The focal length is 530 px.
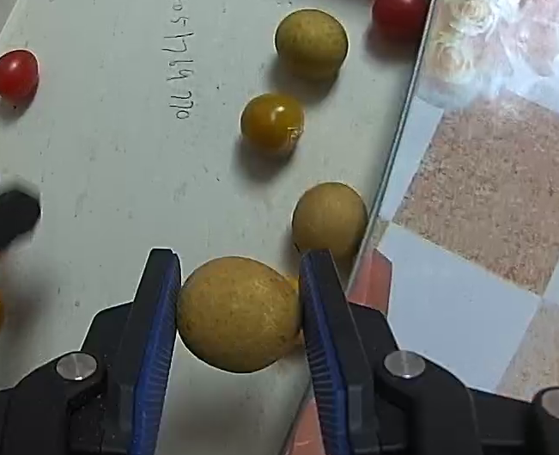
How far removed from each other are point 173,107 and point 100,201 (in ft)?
0.161

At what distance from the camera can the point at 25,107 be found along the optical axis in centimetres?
22.2

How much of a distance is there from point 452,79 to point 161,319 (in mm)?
151

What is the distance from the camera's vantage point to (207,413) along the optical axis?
0.623 ft

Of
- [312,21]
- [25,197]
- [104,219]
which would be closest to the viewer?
[25,197]

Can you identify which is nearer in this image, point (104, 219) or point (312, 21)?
point (312, 21)

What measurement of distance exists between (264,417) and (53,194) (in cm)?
12.6

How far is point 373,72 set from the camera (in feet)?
0.641

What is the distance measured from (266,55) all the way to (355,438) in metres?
0.165

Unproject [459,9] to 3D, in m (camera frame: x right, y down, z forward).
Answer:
(0.076, -0.086, 0.196)

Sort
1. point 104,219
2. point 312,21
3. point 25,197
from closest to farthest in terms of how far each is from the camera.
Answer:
1. point 25,197
2. point 312,21
3. point 104,219

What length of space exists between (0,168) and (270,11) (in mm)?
143

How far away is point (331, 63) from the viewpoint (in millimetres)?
181

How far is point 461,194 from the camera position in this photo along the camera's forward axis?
187 mm

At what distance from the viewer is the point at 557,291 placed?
0.572 ft

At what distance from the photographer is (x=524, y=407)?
3.11 inches

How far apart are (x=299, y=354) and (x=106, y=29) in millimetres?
163

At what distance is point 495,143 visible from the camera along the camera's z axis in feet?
0.611

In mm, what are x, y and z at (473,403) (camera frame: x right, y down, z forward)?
(30, 28, 74)

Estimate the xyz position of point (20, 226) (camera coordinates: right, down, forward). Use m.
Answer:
(-0.082, 0.002, 0.154)

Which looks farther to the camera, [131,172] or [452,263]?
[131,172]

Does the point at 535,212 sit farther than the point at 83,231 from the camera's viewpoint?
No

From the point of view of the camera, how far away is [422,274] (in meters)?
0.186
